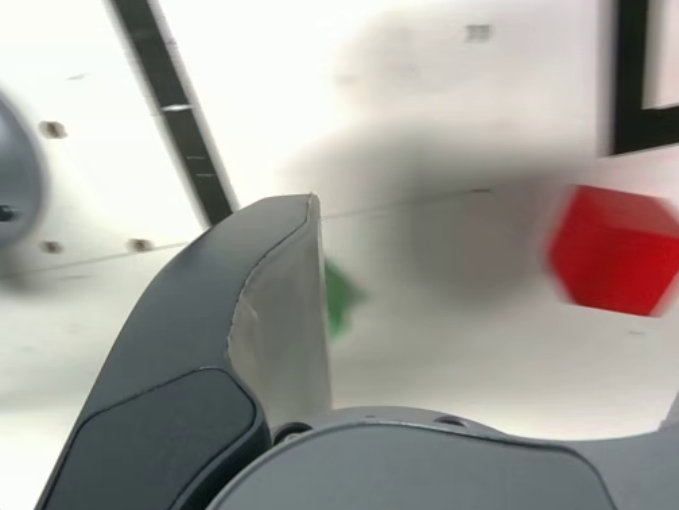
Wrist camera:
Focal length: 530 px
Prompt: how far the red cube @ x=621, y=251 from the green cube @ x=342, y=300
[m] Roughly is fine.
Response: 0.13 m

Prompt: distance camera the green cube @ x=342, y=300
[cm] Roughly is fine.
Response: 29 cm

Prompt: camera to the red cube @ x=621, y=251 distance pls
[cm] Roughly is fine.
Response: 21 cm

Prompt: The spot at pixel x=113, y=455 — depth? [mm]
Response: 65 mm

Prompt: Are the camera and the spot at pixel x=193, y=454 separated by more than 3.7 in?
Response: No

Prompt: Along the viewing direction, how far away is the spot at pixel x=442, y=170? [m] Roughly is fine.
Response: 0.24 m

